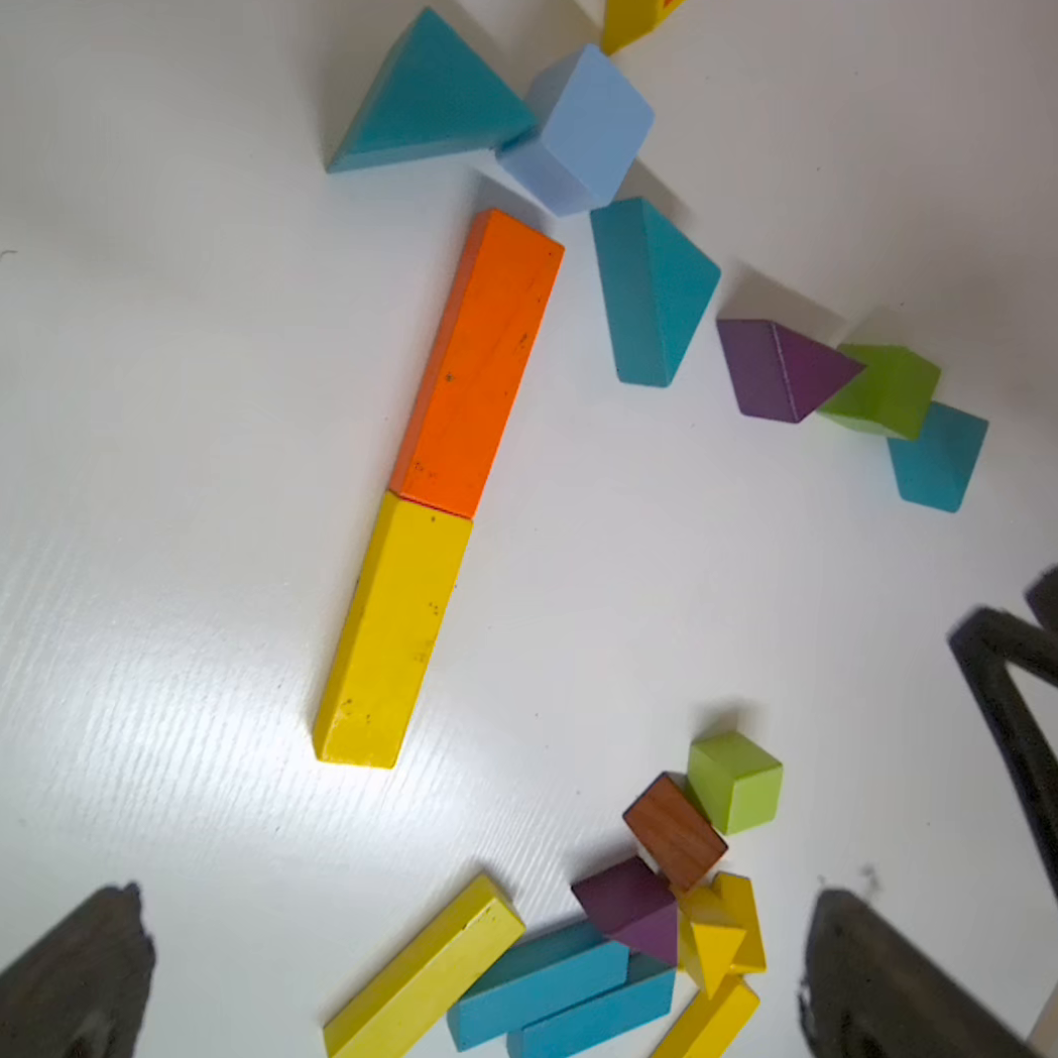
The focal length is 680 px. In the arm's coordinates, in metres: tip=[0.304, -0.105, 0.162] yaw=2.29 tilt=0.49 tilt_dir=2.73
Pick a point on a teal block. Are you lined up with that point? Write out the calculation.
Teal block: at (656, 272)
Where the gripper would land: (282, 589)
Gap right in the picture ≈ 0.118 m
Gap up in the picture ≈ 0.094 m
Picture right, in the arm's axes = (cos(yaw), sin(yaw)) = (cos(2.29), sin(2.29)) = (-0.659, 0.752)
Picture up, in the arm's axes = (-sin(yaw), cos(yaw)) = (-0.752, -0.659)
Move = gap right × picture right + gap up × picture up = 0.118 × (-0.659, 0.752) + 0.094 × (-0.752, -0.659) = (-0.148, 0.027) m
Goal = tip + move = (0.304, -0.105) + (-0.148, 0.027) = (0.156, -0.078) m
Distance to move = √((-0.148)² + 0.027²) = 0.150 m
Lined up (within 0.02 m)? 0.150 ≥ 0.02, so no
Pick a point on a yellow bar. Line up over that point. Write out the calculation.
Yellow bar: at (468, 936)
Where the gripper would land: (282, 589)
Gap right in the picture ≈ 0.062 m
Gap up in the picture ≈ -0.148 m
Picture right, in the arm's axes = (cos(yaw), sin(yaw)) = (cos(2.29), sin(2.29)) = (-0.659, 0.752)
Picture up, in the arm's axes = (-sin(yaw), cos(yaw)) = (-0.752, -0.659)
Move = gap right × picture right + gap up × picture up = 0.062 × (-0.659, 0.752) + (-0.148) × (-0.752, -0.659) = (0.070, 0.144) m
Goal = tip + move = (0.304, -0.105) + (0.070, 0.144) = (0.374, 0.039) m
Distance to move = √(0.070² + 0.144²) = 0.160 m
Lined up before the move (within 0.02 m)? 0.160 ≥ 0.02, so no
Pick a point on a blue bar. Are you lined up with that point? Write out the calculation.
Blue bar: at (635, 1004)
Where the gripper would land: (282, 589)
Gap right in the picture ≈ 0.152 m
Gap up in the picture ≈ -0.222 m
Picture right, in the arm's axes = (cos(yaw), sin(yaw)) = (cos(2.29), sin(2.29)) = (-0.659, 0.752)
Picture up, in the arm's axes = (-sin(yaw), cos(yaw)) = (-0.752, -0.659)
Move = gap right × picture right + gap up × picture up = 0.152 × (-0.659, 0.752) + (-0.222) × (-0.752, -0.659) = (0.067, 0.261) m
Goal = tip + move = (0.304, -0.105) + (0.067, 0.261) = (0.371, 0.156) m
Distance to move = √(0.067² + 0.261²) = 0.269 m
Lined up (within 0.02 m)? 0.269 ≥ 0.02, so no
